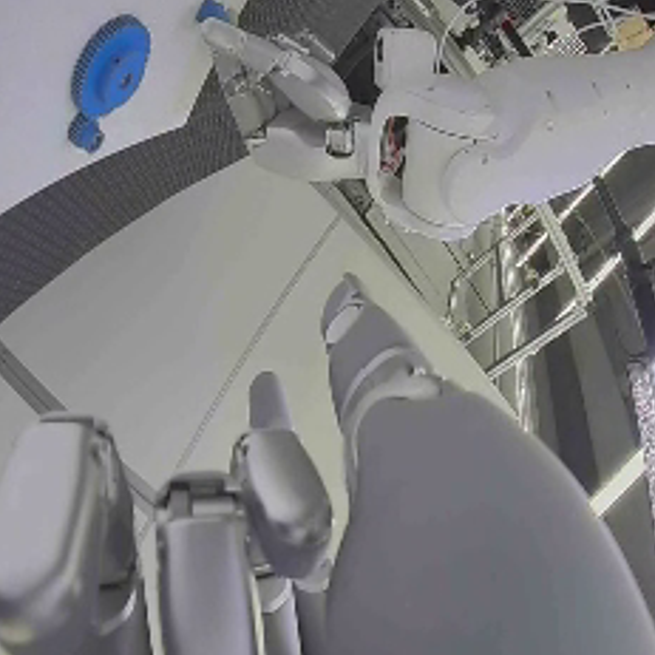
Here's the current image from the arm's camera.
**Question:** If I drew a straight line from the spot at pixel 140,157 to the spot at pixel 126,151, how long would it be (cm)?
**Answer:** roughly 3.1 centimeters

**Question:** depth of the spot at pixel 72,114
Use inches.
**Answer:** Approximately 9.3 inches.

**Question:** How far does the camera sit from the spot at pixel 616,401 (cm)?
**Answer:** Close to 166.0 centimeters.

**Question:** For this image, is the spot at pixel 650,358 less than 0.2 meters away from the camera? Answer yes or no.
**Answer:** no

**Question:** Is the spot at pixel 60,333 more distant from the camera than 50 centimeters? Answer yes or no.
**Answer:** yes

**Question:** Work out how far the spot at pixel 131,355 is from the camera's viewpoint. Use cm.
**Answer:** I'd estimate 100.0 centimeters.

